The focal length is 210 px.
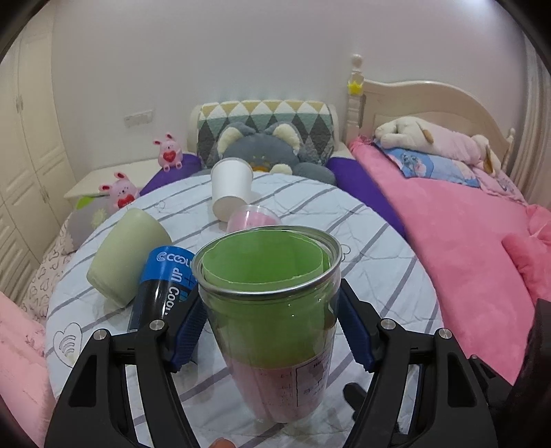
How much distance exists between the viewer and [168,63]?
0.821 m

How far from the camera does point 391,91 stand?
0.845m

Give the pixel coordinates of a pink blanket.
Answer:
[465,241]

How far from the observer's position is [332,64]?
0.830 meters

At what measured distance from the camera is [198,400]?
0.128 m

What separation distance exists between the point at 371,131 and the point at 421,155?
341 millimetres

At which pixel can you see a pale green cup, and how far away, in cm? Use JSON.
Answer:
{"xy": [127, 255], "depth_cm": 18.7}

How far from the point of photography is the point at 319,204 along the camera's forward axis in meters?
0.342

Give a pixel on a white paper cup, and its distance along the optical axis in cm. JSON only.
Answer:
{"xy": [231, 190], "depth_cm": 28.9}

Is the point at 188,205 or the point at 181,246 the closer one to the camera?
the point at 181,246

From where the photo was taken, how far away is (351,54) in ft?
2.538

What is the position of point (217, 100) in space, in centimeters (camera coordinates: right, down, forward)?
(-29.0, -69.5, 99.1)

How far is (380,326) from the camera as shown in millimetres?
70

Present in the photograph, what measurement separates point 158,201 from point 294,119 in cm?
77.7

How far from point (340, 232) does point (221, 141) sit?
2.513 ft

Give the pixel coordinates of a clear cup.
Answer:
(272, 310)

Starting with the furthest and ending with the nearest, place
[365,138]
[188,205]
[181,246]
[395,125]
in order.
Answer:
[365,138] → [395,125] → [188,205] → [181,246]

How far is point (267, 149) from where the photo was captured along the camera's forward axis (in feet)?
2.698

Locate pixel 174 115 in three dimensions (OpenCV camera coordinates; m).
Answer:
(-0.568, -0.659, 1.042)

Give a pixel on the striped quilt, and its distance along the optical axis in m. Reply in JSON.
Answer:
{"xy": [379, 262], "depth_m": 0.245}

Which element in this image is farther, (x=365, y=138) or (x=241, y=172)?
(x=365, y=138)

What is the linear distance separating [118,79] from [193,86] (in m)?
0.570
